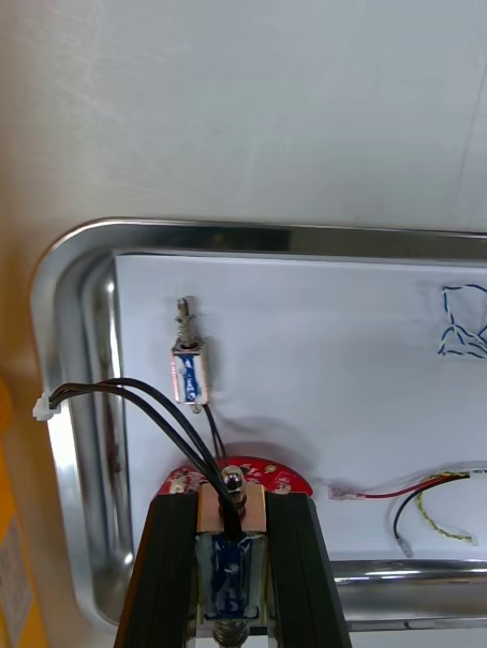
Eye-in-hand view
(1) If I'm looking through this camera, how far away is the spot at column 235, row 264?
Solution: 19.4 cm
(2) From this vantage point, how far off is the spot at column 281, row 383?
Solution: 22.4 cm
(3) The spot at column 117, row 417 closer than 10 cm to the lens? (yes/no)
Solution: no
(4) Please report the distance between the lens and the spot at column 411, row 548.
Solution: 29.1 cm
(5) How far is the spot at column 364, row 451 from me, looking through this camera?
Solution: 24.9 cm
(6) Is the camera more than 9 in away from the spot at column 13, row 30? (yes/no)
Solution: no
